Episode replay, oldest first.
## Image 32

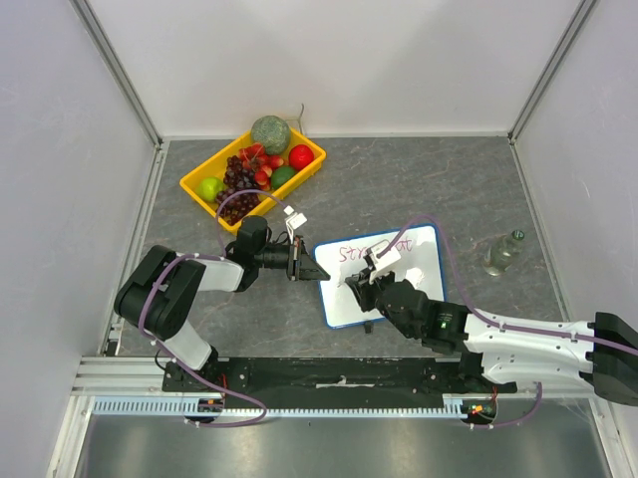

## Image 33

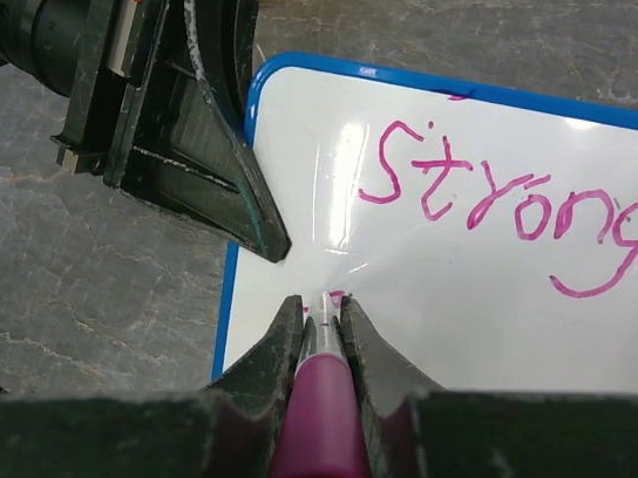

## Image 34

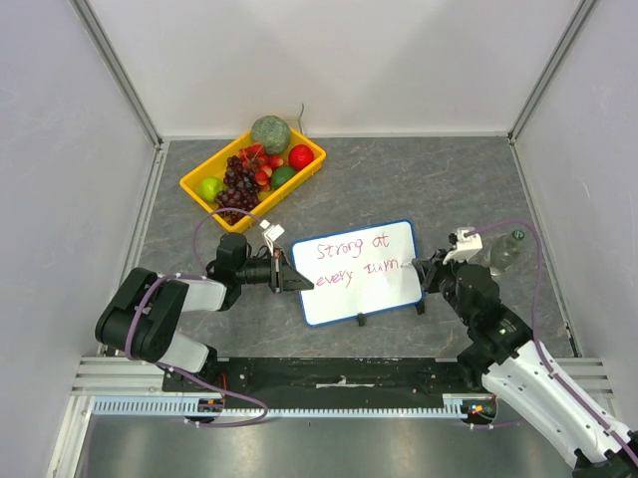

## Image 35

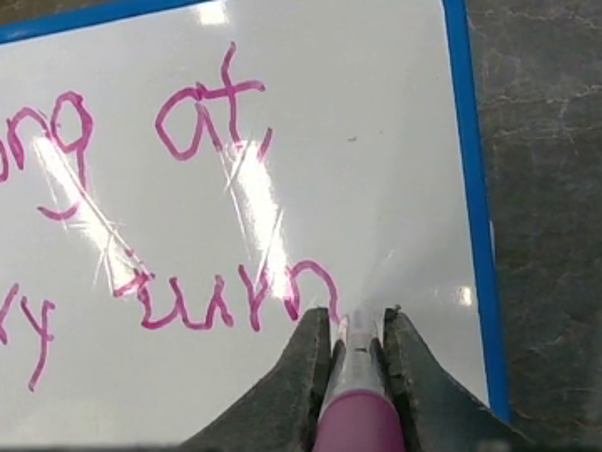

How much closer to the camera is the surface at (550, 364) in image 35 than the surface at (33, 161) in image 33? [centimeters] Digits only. 13.8
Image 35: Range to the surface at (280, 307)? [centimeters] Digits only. 22.4
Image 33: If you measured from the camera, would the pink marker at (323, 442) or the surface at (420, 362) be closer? pink marker at (323, 442)
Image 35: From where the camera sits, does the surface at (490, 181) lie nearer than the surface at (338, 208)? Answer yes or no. No
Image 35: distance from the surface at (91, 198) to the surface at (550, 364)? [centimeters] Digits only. 19.1
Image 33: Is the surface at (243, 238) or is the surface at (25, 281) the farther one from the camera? surface at (25, 281)
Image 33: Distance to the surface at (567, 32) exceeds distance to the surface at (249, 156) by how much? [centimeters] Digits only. 15.1
